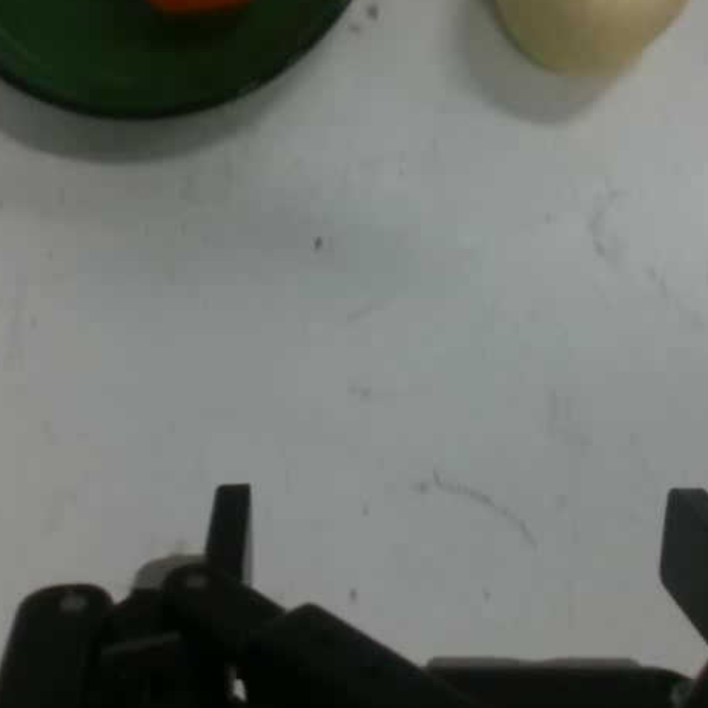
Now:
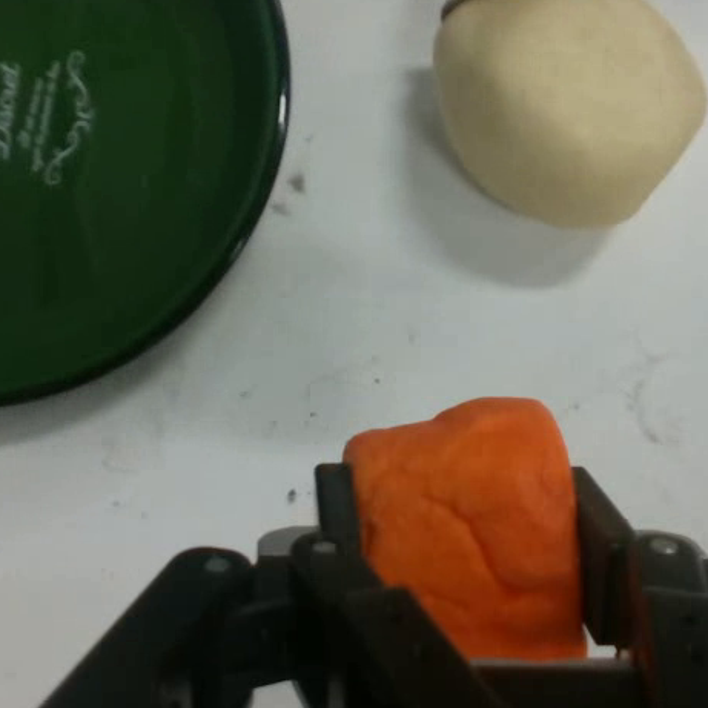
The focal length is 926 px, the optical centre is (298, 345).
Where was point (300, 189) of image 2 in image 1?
[373, 16]
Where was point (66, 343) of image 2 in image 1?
[172, 89]
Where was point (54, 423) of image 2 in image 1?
[148, 153]
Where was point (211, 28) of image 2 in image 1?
out of view
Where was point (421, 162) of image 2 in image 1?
[472, 13]
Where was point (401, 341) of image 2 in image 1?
[425, 144]
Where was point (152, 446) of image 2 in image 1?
[218, 185]
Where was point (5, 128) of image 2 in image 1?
out of view
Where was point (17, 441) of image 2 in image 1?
[118, 161]
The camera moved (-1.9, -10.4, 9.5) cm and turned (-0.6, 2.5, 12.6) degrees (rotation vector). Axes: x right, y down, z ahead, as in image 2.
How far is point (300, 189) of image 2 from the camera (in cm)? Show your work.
In image 1: (373, 16)
Lens distortion: small
Without the rotation = (373, 16) rotated by (0.6, -2.5, -12.6) degrees = (258, 1)
Shift in y = 1 - 189 = -188 px
Pixels from centre = 1 - 345 = -344 px
Depth = (focal length × move down - pixels from centre × move ahead) / shift = (926 × (-10.4) - (-344) × 9.5) / (-188) = (-9630.4 - (-3268)) / (-188) = -6362.4 / (-188) = 33.8 cm
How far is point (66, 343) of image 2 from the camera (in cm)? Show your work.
In image 1: (172, 89)
Lens distortion: small
Without the rotation = (172, 89) rotated by (0.6, -2.5, -12.6) degrees = (76, 115)
Shift in y = 115 - 343 = -228 px
Pixels from centre = 115 - 345 = -230 px
Depth = (focal length × move down - pixels from centre × move ahead) / shift = (926 × (-10.4) - (-230) × 9.5) / (-228) = (-9630.4 - (-2185)) / (-228) = -7445.4 / (-228) = 32.7 cm
